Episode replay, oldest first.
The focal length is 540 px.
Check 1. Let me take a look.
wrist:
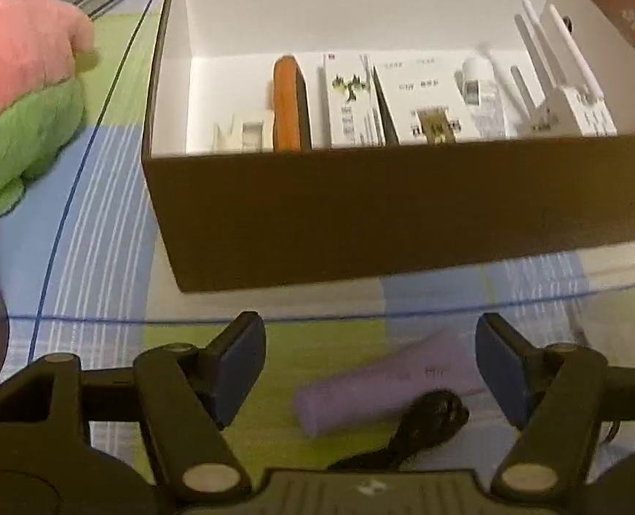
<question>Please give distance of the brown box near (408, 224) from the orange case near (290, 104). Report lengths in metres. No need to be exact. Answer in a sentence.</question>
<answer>It comes to 0.14 m.</answer>
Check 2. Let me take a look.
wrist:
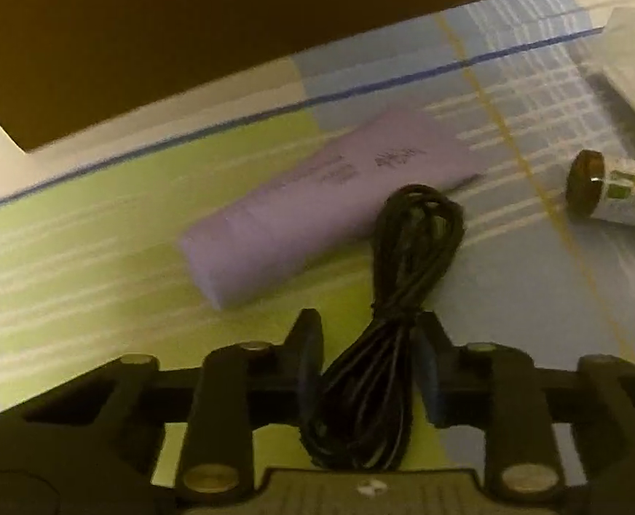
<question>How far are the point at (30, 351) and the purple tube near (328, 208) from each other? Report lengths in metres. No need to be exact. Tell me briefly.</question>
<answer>roughly 0.12 m</answer>
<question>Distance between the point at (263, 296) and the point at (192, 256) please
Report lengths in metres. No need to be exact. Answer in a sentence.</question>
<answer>I'd say 0.03 m.</answer>
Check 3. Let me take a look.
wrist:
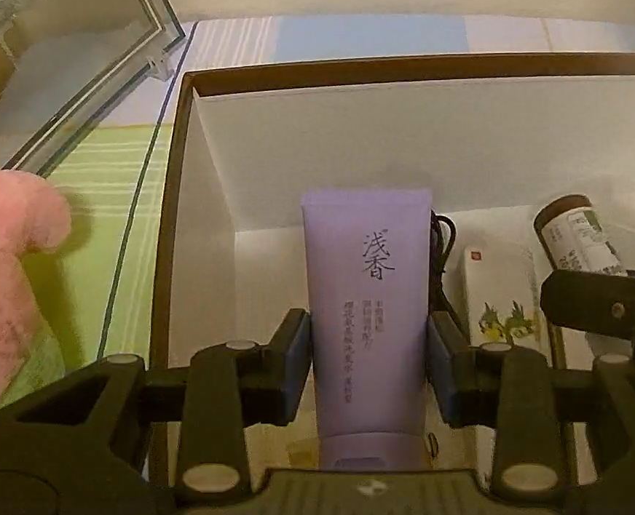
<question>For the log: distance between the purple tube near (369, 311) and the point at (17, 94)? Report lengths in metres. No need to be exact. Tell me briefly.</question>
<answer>Straight line: 0.27 m.</answer>
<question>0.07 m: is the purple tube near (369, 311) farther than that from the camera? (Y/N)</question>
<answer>Y</answer>
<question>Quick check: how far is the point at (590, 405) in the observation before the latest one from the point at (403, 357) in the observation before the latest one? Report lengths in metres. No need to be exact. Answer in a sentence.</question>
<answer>I'd say 0.07 m.</answer>
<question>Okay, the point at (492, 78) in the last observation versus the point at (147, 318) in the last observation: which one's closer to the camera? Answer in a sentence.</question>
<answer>I'd say the point at (492, 78) in the last observation.</answer>
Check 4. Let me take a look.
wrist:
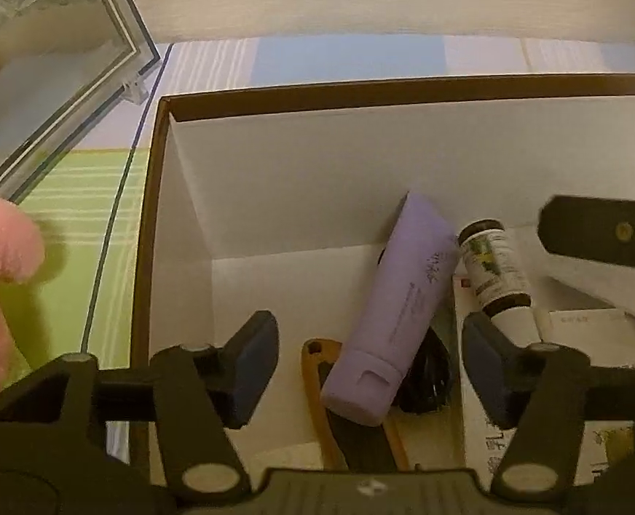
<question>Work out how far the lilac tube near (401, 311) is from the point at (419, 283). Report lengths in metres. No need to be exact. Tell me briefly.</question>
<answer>Just about 0.02 m.</answer>
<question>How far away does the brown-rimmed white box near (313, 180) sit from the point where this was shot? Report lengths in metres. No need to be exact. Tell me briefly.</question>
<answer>Estimated at 0.24 m.</answer>
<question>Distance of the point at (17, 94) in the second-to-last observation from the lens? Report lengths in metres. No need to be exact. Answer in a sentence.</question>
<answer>I'd say 0.29 m.</answer>
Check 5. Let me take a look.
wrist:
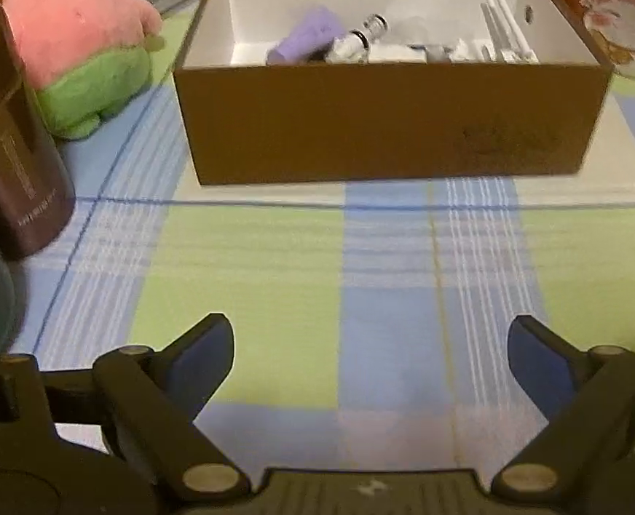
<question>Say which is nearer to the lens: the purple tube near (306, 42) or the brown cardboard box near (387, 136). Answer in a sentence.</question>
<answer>The nearer one is the brown cardboard box.</answer>
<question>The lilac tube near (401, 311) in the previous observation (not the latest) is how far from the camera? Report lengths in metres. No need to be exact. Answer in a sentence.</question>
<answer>Its depth is about 0.23 m.</answer>
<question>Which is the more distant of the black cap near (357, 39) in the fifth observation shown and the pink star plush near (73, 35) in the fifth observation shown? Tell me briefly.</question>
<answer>the black cap</answer>
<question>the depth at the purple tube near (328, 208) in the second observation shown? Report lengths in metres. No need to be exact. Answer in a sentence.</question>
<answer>The camera is 0.17 m from the purple tube near (328, 208) in the second observation shown.</answer>
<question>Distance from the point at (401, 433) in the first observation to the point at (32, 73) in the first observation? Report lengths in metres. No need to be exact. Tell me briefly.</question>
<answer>Straight line: 0.30 m.</answer>
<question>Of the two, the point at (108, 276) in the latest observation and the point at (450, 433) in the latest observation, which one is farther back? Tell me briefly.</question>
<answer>Looks like the point at (108, 276) in the latest observation.</answer>
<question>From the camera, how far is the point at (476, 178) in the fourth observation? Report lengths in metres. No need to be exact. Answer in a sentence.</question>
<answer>The depth is 0.25 m.</answer>
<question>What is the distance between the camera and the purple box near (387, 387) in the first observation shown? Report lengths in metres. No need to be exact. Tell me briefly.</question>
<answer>Around 0.28 m.</answer>
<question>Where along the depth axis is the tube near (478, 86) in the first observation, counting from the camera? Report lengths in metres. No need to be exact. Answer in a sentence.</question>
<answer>I'd say 0.42 m.</answer>
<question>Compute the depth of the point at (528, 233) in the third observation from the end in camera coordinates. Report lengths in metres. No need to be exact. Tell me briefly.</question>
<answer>Roughly 0.29 m.</answer>
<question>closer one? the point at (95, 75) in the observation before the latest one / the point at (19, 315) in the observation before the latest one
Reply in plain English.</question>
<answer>The point at (19, 315) in the observation before the latest one.</answer>
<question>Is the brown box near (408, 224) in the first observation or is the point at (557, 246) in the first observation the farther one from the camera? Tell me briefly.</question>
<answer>The point at (557, 246) in the first observation, I'd say.</answer>
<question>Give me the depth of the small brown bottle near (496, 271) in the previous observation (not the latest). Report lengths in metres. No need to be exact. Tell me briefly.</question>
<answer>Estimated at 0.23 m.</answer>
